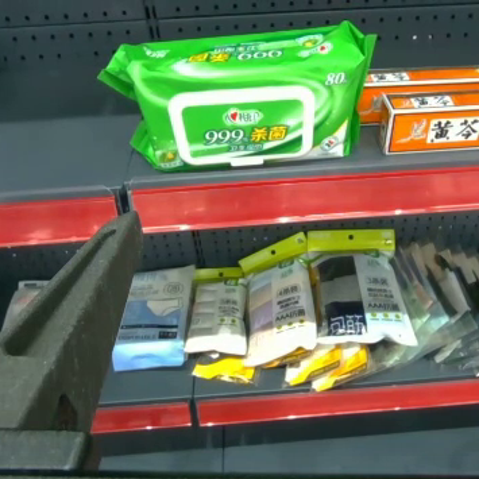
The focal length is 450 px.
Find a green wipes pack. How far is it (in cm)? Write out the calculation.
Position in the image: (244, 96)
Edges: (140, 110), (361, 87)
Size in pixels = sqrt((361 - 140)**2 + (110 - 87)**2) = 222 px
Real size ~ 17.5 cm
Distance from the camera = focal length * real size / size in pixels = 450 * 17.5 / 222 = 35.5 cm
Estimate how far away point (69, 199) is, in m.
0.394
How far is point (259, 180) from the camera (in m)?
0.394
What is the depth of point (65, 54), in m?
0.595
